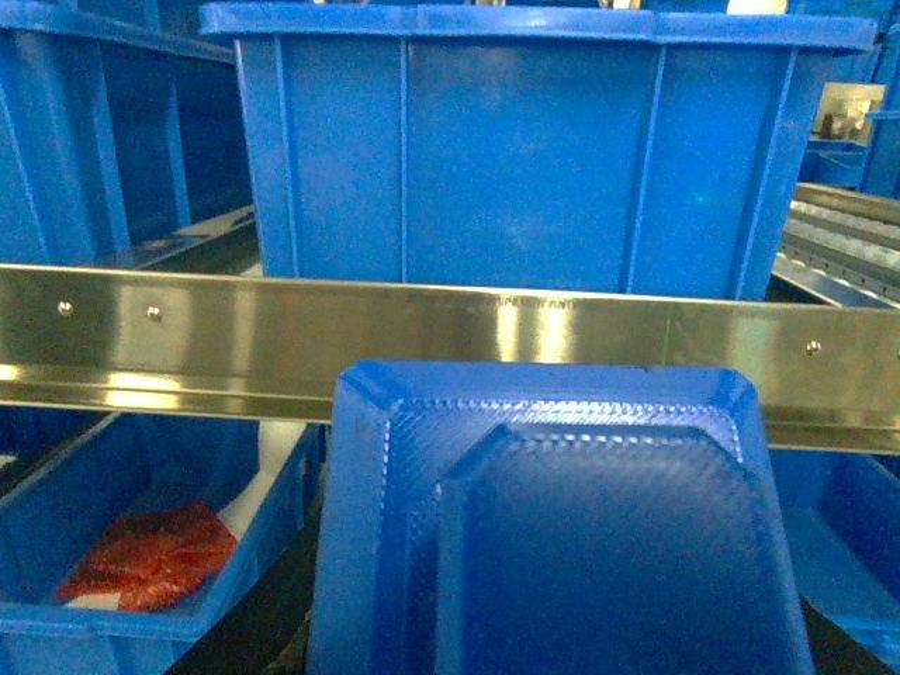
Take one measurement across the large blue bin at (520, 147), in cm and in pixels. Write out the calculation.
Actual size ≈ 31.1 cm
Edges: (248, 138), (800, 158)
Size in the image = sqrt((800 - 248)^2 + (158 - 138)^2) = 552 px
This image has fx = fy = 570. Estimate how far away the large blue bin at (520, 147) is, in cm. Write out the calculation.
Depth = focal length * actual size / size in the image = 570 * 31.1 / 552 = 32.1 cm
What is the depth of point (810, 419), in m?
0.348
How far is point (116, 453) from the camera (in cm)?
93.7
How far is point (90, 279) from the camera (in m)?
0.320
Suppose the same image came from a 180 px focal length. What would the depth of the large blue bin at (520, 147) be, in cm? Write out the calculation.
Depth = focal length * actual size / size in the image = 180 * 31.1 / 552 = 10.1 cm
